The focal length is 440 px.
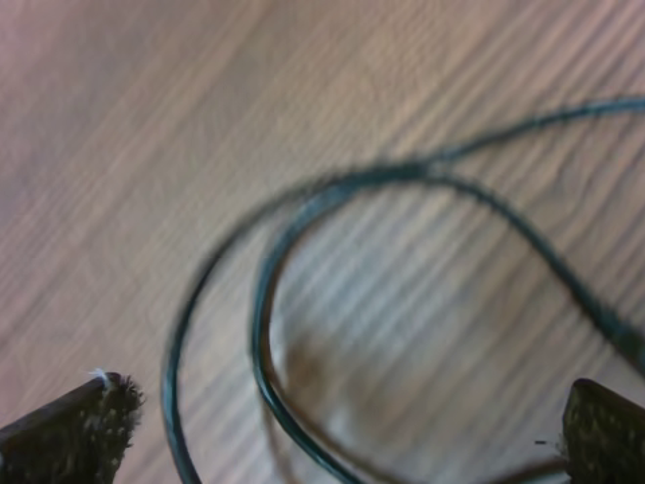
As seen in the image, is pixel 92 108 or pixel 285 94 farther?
pixel 92 108

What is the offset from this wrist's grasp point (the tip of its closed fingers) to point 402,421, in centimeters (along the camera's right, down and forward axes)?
(2.2, 3.1, 6.2)

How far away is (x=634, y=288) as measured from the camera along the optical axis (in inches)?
5.57

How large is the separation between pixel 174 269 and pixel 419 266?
102 millimetres

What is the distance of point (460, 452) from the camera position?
15.0cm

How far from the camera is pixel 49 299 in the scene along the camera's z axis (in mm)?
201

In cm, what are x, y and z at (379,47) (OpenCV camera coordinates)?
(2.4, -7.9, 17.6)

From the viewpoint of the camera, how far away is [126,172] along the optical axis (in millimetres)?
199

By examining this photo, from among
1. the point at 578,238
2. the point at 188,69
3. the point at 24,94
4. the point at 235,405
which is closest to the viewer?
the point at 578,238

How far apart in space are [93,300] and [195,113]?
0.092 meters

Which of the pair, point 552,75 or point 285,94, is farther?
point 285,94

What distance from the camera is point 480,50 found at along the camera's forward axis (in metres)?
0.165

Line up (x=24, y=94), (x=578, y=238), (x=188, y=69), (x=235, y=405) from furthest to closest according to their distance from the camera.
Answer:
(x=24, y=94), (x=188, y=69), (x=235, y=405), (x=578, y=238)

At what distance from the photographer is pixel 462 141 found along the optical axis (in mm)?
162

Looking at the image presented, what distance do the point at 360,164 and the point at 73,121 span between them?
13.8 centimetres

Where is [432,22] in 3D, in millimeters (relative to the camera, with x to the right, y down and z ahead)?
(44, -88, 171)

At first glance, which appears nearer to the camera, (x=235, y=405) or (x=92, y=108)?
(x=235, y=405)

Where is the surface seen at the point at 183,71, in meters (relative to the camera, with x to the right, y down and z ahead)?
(-0.061, -0.076, 0.198)

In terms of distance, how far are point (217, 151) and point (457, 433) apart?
0.146 metres

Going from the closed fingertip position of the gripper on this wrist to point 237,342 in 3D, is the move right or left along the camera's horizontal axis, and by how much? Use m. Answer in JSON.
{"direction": "left", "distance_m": 0.041}

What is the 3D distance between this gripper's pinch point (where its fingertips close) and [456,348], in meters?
0.073

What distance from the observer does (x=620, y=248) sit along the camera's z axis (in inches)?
5.67

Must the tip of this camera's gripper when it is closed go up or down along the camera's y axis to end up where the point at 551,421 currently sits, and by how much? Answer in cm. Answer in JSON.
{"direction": "down", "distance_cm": 2.8}

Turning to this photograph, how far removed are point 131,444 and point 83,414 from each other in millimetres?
19

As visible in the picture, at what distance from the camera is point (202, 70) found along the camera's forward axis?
196 mm

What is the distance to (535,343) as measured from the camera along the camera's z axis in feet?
0.485

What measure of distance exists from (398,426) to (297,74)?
0.145 metres
